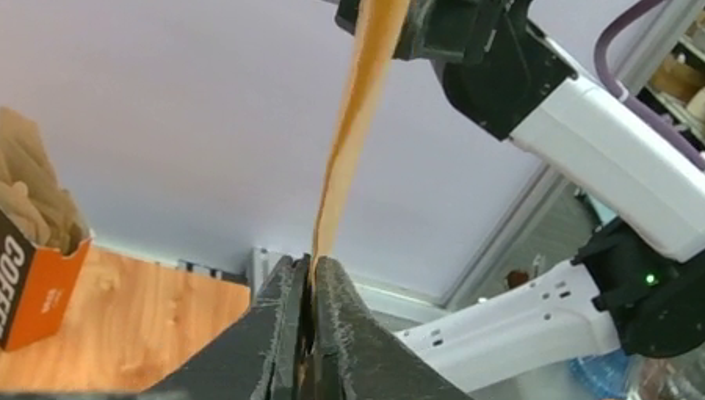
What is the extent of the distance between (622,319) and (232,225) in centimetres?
49.2

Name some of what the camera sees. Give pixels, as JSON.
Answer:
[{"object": "coffee filter", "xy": [373, 44]}]

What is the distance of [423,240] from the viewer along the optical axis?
909 millimetres

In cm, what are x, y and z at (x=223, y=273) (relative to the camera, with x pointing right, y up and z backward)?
(-16.8, -9.5, -87.1)

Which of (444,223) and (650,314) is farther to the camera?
(444,223)

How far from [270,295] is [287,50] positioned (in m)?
0.634

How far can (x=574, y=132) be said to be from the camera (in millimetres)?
409

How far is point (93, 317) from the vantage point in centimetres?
66.5

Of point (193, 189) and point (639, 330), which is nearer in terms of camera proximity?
point (639, 330)

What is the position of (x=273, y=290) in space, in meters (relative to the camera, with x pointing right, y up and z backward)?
(-0.014, -0.016, -0.119)

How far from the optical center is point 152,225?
0.825 meters

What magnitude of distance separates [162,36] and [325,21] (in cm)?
17.1

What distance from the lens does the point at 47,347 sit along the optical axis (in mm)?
614

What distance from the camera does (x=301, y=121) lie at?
2.546ft

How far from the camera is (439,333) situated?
1.811 feet

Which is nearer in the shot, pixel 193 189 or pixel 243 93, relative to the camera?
pixel 243 93

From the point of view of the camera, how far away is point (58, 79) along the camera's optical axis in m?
0.699

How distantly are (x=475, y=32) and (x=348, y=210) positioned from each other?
59.6cm
